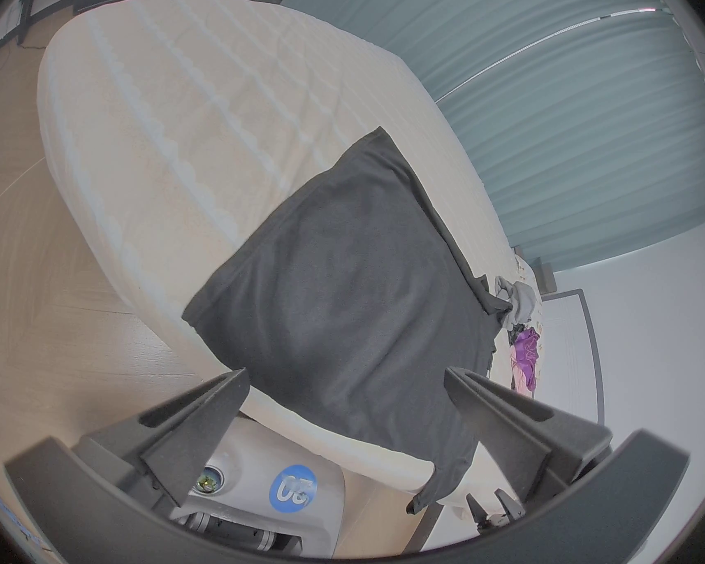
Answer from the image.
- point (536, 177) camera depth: 44 in.
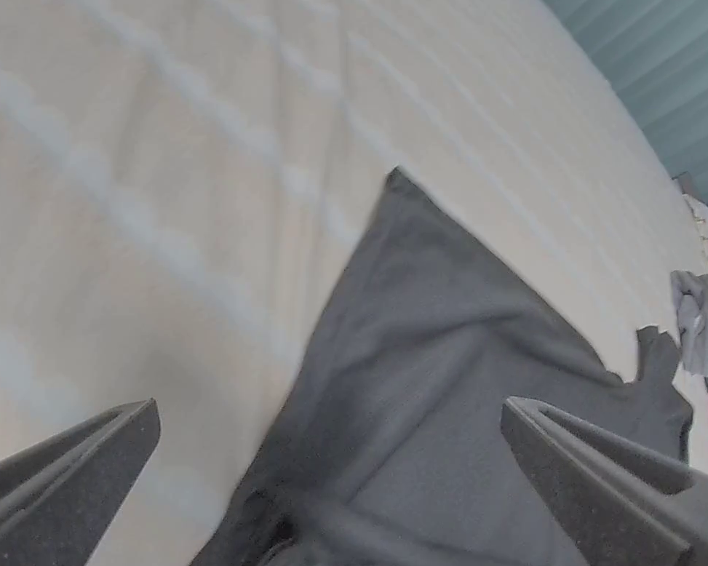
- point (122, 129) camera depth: 6 in.
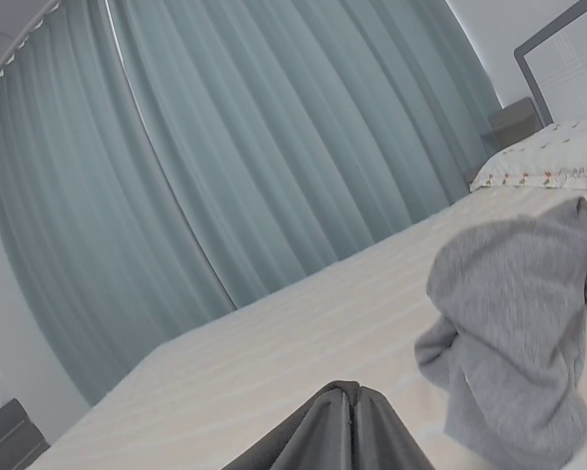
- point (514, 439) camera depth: 4 in.
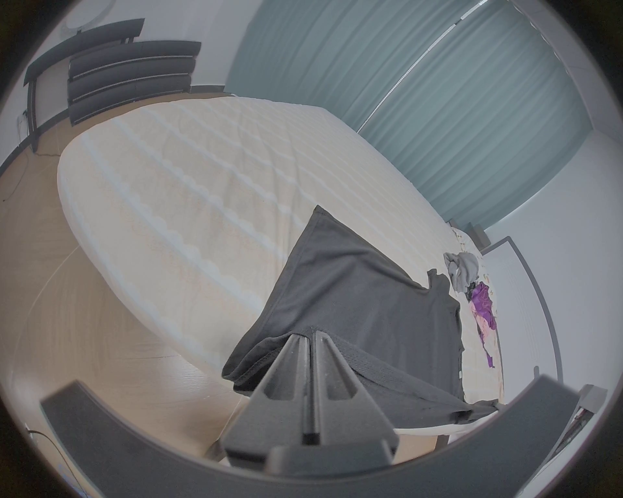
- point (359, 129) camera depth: 51 in.
